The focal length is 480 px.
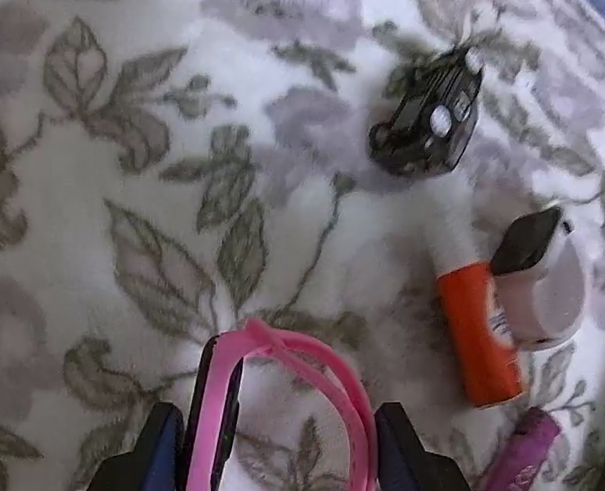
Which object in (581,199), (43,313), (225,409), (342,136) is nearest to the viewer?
(225,409)

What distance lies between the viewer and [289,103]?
0.615 ft

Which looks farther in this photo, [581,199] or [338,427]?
[581,199]

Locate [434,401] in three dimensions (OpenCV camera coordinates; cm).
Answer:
(5.1, 5.8, 16.9)

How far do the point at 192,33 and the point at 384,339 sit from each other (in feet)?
0.48

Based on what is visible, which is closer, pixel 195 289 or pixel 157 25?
pixel 195 289

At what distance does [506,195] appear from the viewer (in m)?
0.21

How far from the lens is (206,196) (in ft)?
0.54

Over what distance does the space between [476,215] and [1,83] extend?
0.20m

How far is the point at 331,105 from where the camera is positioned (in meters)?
0.19

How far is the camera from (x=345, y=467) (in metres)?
0.15

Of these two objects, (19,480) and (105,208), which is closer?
(19,480)

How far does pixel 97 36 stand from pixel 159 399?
0.475ft

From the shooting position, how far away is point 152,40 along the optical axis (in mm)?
178

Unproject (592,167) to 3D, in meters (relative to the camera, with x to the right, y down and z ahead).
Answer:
(0.167, -0.048, 0.238)

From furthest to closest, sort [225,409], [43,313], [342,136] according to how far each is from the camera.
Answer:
[342,136], [43,313], [225,409]

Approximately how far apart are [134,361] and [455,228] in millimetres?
136

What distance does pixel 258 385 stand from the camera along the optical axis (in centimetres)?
15.2

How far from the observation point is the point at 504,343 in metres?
0.16

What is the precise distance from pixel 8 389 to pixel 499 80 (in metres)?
0.26

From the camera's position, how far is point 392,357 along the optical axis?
169 millimetres

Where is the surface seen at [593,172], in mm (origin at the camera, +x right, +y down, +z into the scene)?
(167, -45, 237)

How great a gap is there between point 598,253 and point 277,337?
196 mm
